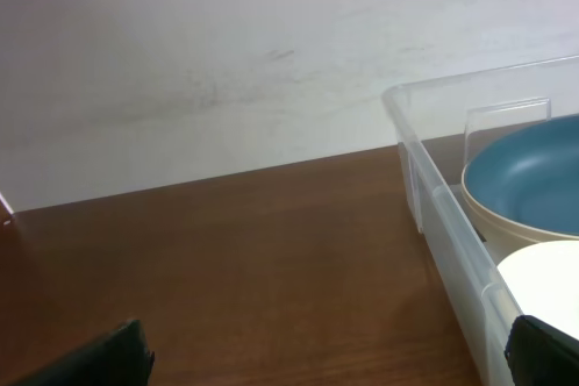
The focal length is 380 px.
### Which way should I jog the tool to line it up with the container at x=454, y=112, left or right?
A. right
B. left
A.

### What's the forward offset of the container at x=454, y=112 from the fingertips along the tool axis?
A. 18 cm
B. 35 cm
B.

